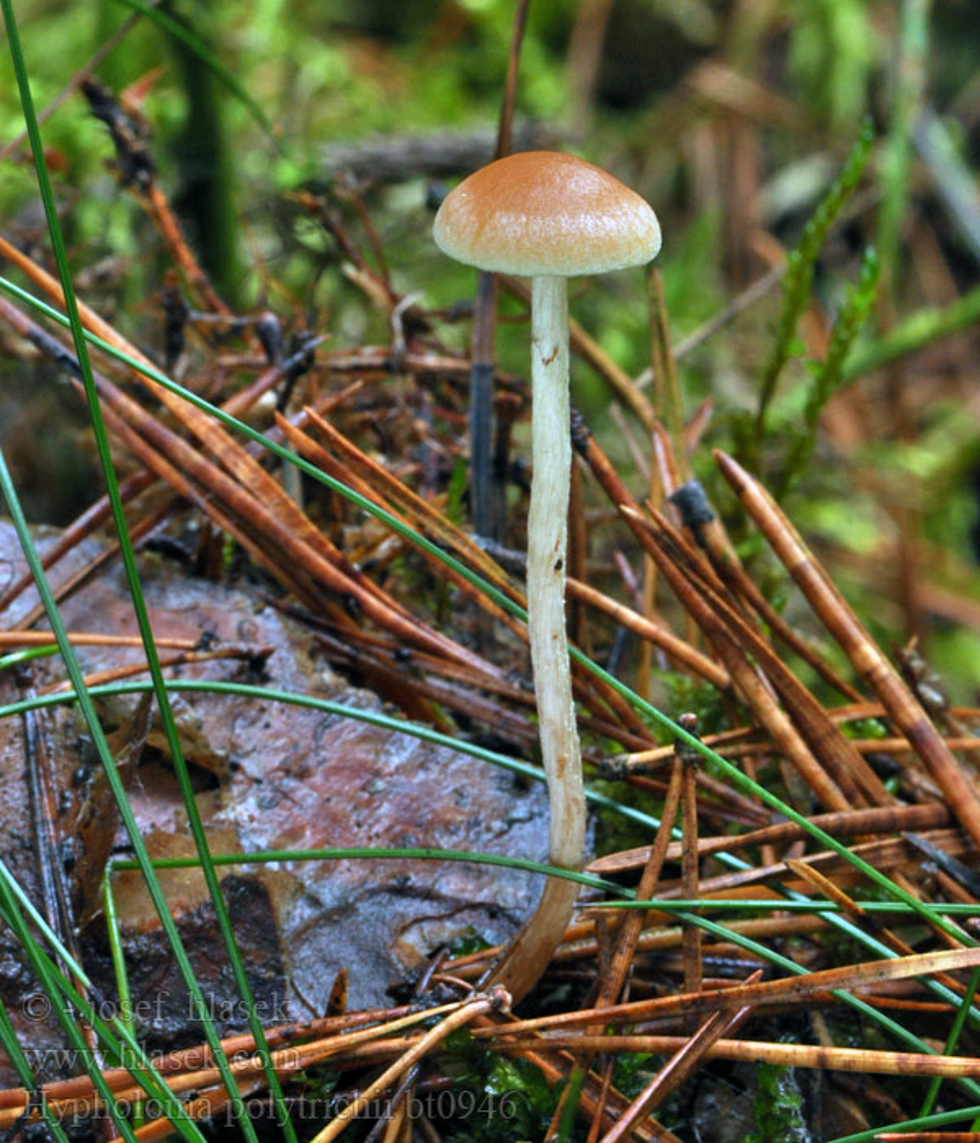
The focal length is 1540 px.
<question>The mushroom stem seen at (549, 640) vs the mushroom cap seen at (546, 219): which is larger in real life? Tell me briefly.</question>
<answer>The mushroom stem, by longest dimension.</answer>
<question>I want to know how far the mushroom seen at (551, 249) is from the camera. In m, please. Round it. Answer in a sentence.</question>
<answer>I'd say 0.10 meters.</answer>
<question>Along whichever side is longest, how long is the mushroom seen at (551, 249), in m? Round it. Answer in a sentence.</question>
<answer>It's 0.06 meters long.</answer>
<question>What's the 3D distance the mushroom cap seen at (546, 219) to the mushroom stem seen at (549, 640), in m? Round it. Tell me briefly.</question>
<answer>About 0.03 meters.</answer>
